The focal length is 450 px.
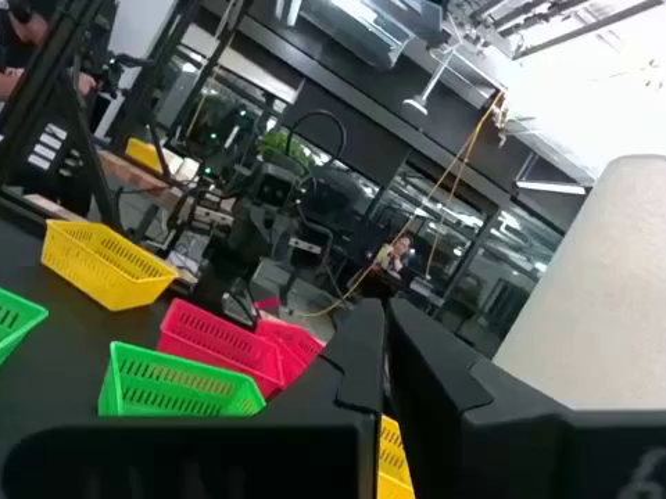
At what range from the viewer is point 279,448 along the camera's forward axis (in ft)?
0.114

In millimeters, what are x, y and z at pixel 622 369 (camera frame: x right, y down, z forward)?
(183, 76, 277)

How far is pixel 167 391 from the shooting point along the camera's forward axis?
42.7 cm

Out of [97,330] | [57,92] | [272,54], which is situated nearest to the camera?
[97,330]

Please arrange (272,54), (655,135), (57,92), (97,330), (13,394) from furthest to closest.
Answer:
(272,54) > (655,135) > (57,92) > (97,330) > (13,394)

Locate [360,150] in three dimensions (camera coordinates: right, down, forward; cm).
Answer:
(27.0, -97.8, 446.9)

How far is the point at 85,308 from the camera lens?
553mm

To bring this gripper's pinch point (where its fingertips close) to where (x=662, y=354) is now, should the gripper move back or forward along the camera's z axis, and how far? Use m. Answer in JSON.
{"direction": "forward", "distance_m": 0.159}

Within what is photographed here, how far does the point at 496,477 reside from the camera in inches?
2.01

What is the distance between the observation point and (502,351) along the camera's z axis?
1.186ft

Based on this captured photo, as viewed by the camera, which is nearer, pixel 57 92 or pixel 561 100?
pixel 57 92

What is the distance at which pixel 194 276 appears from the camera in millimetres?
844

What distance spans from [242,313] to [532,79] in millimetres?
3679

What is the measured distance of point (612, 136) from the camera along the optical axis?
11.615ft

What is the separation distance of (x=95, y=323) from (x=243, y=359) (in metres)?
0.184

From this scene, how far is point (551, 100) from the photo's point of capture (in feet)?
12.083

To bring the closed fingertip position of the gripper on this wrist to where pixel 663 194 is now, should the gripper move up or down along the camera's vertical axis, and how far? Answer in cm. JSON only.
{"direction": "up", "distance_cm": 5.4}

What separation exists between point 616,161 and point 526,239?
4566 mm

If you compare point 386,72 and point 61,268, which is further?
point 386,72

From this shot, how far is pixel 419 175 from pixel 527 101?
3.849 ft

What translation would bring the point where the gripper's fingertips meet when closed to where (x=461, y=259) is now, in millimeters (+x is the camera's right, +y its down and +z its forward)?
(1289, 86, 4451)

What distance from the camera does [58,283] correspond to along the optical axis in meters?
0.580

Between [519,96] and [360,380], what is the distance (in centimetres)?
444.7

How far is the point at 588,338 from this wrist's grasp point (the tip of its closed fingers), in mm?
243

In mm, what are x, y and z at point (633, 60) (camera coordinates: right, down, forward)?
(1920, -1211, 2789)

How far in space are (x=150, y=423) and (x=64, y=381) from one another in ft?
1.476

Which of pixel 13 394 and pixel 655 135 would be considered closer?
pixel 13 394
